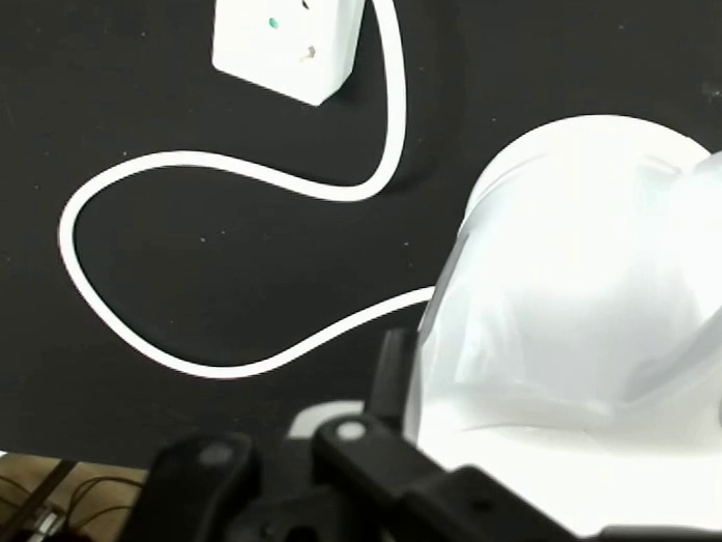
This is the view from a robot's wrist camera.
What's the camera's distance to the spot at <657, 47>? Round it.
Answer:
0.30 metres
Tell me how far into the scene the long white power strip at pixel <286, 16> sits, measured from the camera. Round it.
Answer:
0.32 metres
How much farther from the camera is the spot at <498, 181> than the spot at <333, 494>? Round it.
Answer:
0.21 metres
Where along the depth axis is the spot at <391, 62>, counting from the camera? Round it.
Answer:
0.28 metres
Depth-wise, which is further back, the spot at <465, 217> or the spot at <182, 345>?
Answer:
The spot at <182, 345>
